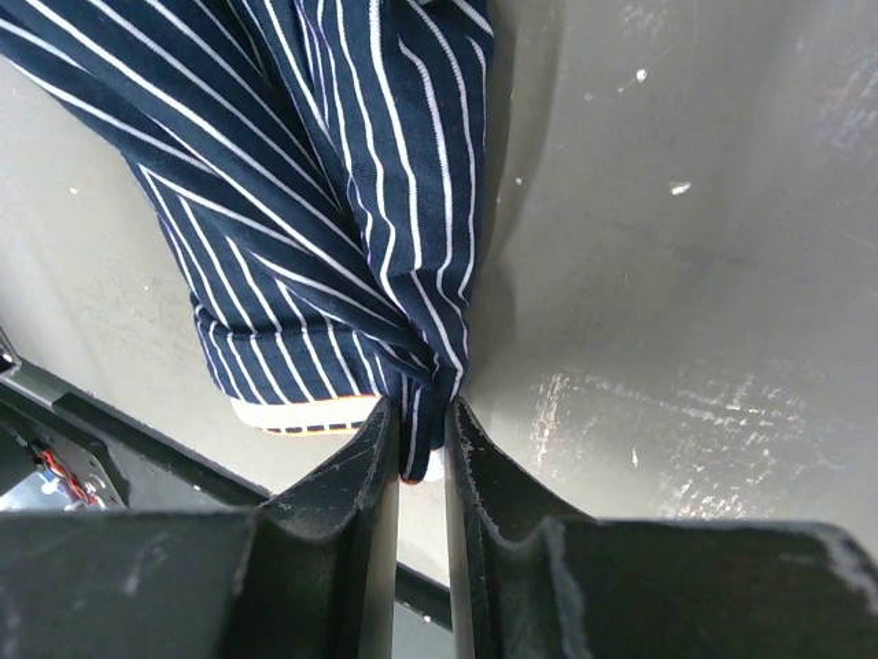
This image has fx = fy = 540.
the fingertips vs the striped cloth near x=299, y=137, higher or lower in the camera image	lower
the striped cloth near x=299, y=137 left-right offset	left 2.6 centimeters
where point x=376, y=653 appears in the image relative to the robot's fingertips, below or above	below
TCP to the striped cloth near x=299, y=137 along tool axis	2.6 centimeters
